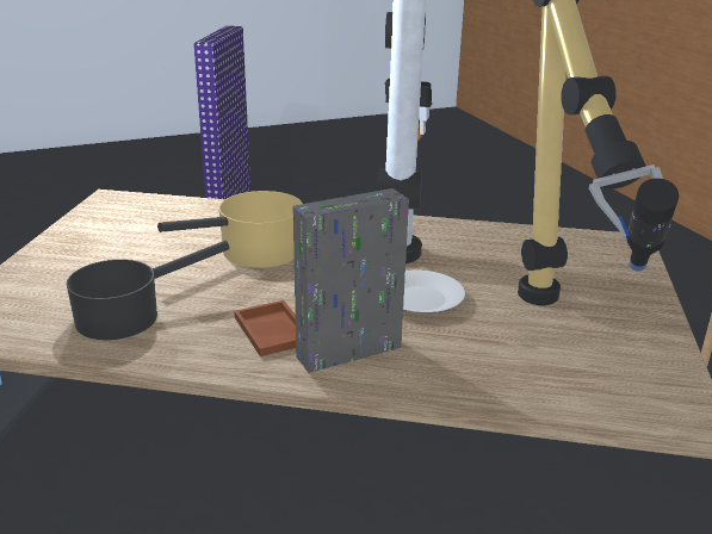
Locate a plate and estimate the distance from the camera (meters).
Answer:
[431,291], 1.698 meters

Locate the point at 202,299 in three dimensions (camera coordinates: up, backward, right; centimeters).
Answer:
(-7.1, -165.6, -33.3)

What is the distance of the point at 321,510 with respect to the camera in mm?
2014

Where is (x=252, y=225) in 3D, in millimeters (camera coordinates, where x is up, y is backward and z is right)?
(94, -1743, -237)

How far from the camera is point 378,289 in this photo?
1.41m

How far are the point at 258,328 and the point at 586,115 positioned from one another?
2.463 feet

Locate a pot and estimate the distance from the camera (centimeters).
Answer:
[121,281], 163.2 centimeters

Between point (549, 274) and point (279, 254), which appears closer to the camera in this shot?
point (549, 274)

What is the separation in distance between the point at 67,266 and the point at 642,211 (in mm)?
1269

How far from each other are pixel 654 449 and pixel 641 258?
32.3cm

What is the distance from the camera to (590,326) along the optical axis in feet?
5.21

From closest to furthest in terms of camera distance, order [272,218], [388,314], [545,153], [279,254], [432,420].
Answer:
1. [432,420]
2. [388,314]
3. [545,153]
4. [279,254]
5. [272,218]

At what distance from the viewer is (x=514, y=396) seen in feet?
4.49

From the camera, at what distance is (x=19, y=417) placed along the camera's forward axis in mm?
2327

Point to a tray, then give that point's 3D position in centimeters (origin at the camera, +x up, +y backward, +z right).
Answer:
(268,327), at (-12.2, -155.5, -17.7)

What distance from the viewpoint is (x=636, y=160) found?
1.30 metres

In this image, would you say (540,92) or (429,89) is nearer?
(540,92)

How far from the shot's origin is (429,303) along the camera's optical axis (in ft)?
5.42

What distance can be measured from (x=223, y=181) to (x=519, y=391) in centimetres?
167.2

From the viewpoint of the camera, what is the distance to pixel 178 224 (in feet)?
5.51
